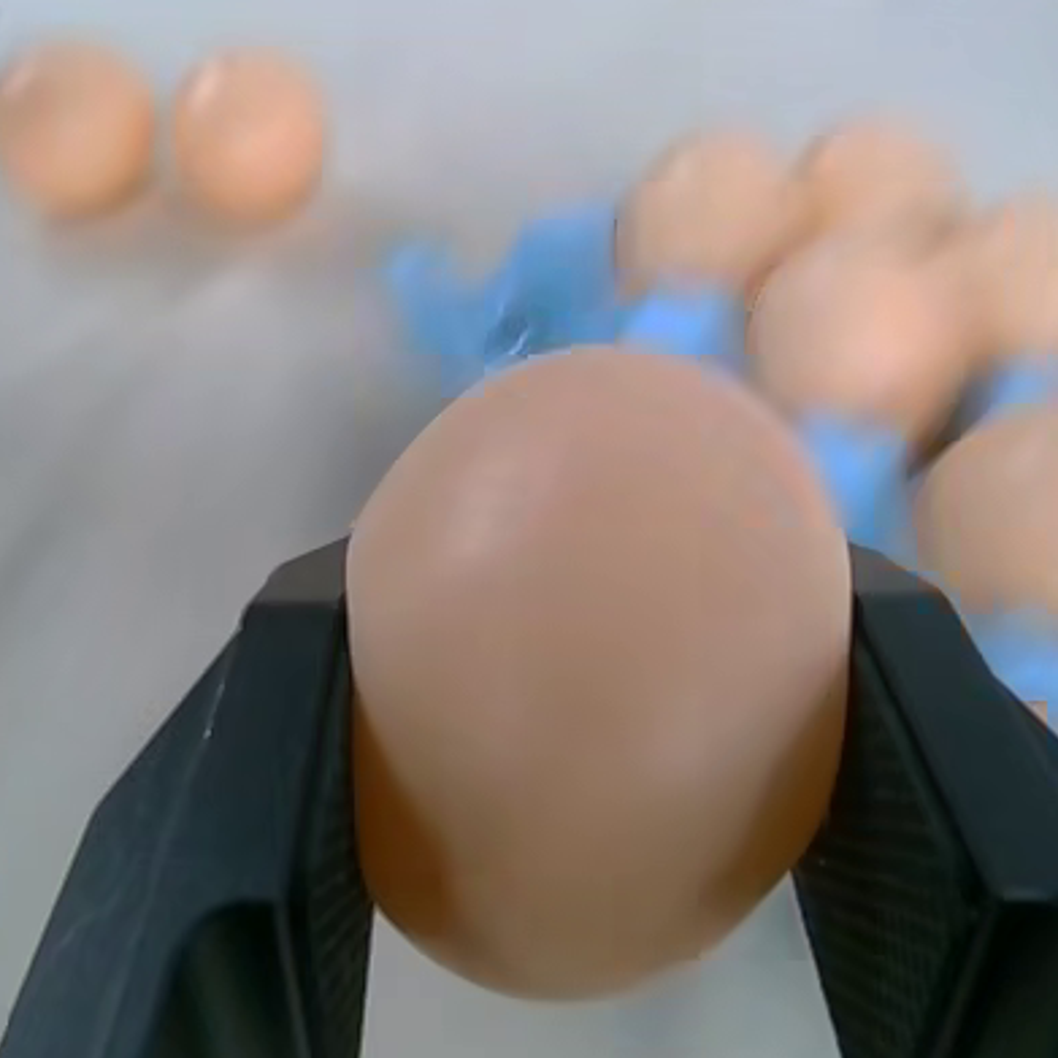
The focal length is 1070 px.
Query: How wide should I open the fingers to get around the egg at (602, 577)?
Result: 1.3 inches.
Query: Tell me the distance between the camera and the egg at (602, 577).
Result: 2.7 inches.
